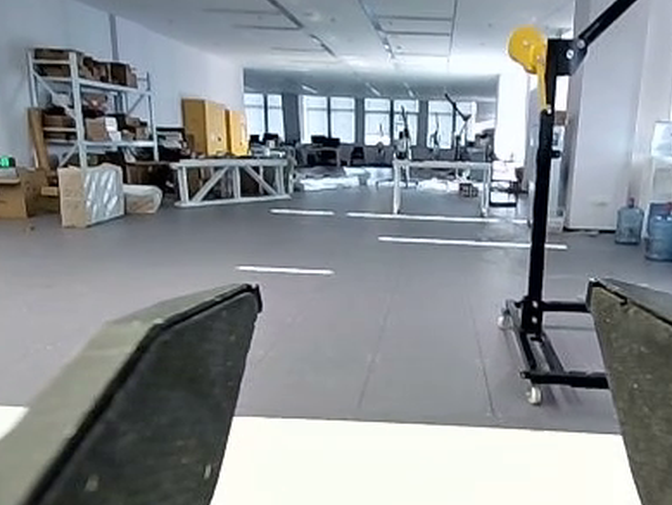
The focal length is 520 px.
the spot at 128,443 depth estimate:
6.5 centimeters
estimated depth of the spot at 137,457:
6.6 centimeters
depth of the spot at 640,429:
7.4 centimeters
